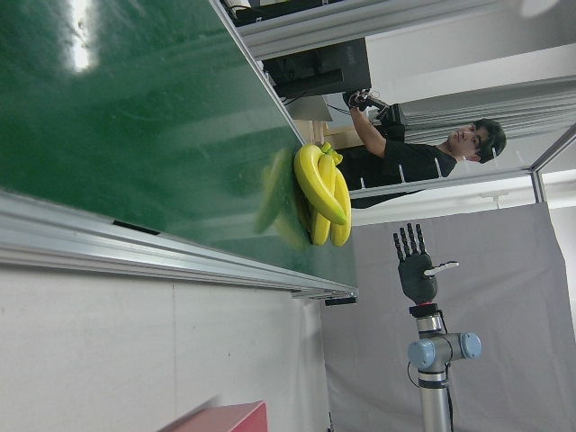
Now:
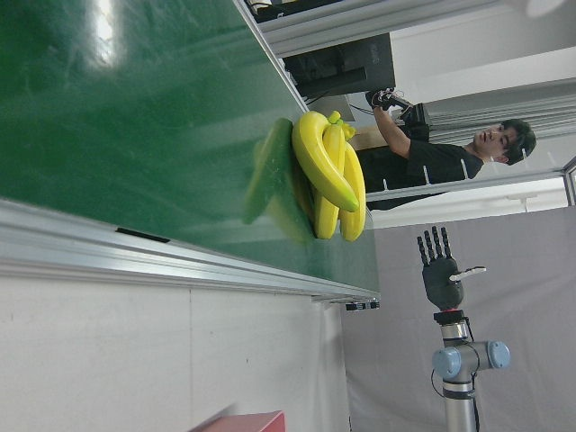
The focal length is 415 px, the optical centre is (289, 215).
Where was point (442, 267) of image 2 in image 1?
[417, 263]
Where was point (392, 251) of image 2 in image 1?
[370, 248]
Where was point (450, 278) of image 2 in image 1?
[424, 273]
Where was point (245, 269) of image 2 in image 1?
[228, 261]
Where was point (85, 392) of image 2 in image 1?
[73, 383]
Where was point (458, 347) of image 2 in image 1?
[432, 339]
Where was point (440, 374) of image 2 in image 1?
[415, 365]
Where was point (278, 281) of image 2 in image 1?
[259, 273]
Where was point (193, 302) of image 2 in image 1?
[176, 297]
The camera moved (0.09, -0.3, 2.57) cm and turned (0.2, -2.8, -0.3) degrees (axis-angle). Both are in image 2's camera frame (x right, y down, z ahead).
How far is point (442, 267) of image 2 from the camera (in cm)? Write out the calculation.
In image 1: (417, 263)
Lens distortion: small
With the camera's turn undone = (417, 263) rotated by (-0.2, 2.8, 0.3) degrees = (439, 266)
Shift in x = 439 − 442 = -3 px, too small to triangulate
Estimated depth ≈ 130.1 cm
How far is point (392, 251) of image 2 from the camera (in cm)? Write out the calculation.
In image 1: (370, 248)
Lens distortion: small
With the camera's turn undone = (370, 248) rotated by (-0.2, 2.8, 0.3) degrees = (391, 250)
Shift in x = 391 − 392 = -1 px, too small to triangulate
Estimated depth ≈ 171.9 cm
